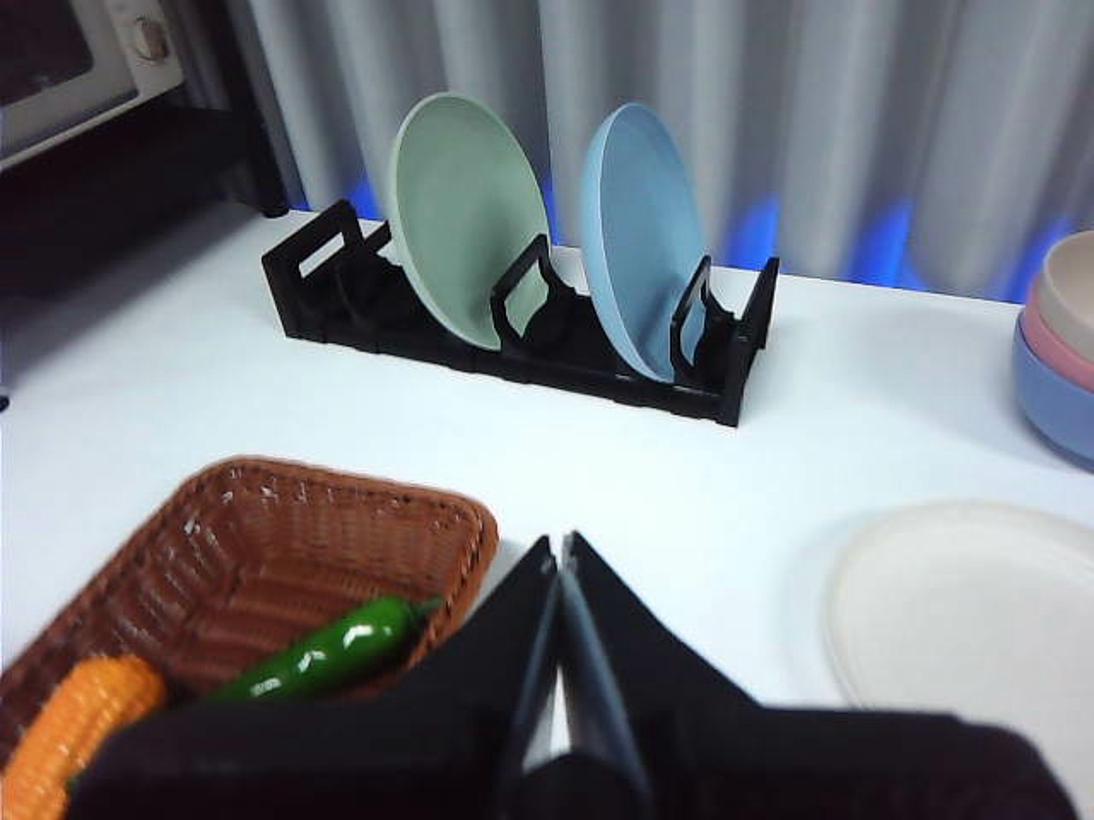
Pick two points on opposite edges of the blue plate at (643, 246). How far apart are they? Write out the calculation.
True size ≈ 19.1 cm
Opposite edges: (613, 113), (671, 380)
Apparent size = √((671 − 613)² + (380 − 113)²) = 273 px
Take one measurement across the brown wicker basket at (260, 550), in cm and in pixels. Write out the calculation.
True size ≈ 22.1 cm
Opposite edges: (48, 625), (496, 538)
Apparent size = √((496 − 48)² + (625 − 538)²) = 456 px
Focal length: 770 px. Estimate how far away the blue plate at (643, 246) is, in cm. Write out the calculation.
Distance from the camera = focal length × true size ÷ apparent size = 770 × 19.1 ÷ 273 = 53.9 cm
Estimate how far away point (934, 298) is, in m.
0.69
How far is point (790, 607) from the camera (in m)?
0.44
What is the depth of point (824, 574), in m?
0.46
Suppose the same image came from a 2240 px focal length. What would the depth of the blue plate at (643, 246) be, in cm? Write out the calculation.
Distance from the camera = focal length × true size ÷ apparent size = 2240 × 19.1 ÷ 273 = 156.7 cm
